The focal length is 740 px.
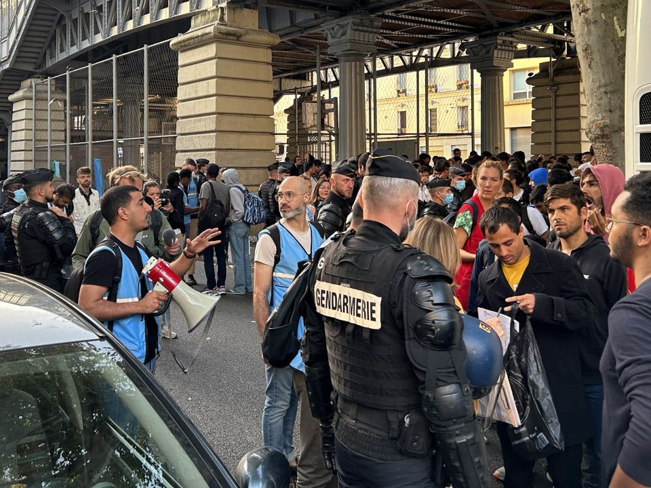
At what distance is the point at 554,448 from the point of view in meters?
3.48

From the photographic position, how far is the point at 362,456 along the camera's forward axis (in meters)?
2.63

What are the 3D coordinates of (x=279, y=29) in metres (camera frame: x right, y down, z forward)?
(-1.15, -5.32, 18.43)

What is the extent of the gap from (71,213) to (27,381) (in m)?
7.68

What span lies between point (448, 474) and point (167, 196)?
9450 millimetres

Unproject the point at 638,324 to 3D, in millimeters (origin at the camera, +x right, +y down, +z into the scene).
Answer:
(874, 226, 2060)

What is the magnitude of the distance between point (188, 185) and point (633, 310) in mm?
10996

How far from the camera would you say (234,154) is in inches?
644

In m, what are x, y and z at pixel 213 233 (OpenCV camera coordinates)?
(-0.64, -0.06, 4.26)

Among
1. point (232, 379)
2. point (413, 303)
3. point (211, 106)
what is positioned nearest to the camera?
point (413, 303)

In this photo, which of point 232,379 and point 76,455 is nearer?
point 76,455

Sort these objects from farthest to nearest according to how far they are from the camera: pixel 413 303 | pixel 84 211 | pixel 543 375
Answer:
1. pixel 84 211
2. pixel 543 375
3. pixel 413 303

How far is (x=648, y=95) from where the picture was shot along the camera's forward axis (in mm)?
3916

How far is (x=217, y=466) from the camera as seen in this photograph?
2.18 meters

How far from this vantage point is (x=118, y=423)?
7.42 feet

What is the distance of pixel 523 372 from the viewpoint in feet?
11.6

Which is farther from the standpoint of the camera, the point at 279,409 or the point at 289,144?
the point at 289,144

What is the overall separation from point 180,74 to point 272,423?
566 inches

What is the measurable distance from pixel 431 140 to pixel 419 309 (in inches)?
1297

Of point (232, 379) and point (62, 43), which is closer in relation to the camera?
point (232, 379)

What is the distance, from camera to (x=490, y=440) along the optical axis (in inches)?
205

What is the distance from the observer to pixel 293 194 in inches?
178

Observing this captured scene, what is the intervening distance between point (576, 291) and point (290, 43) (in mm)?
20009
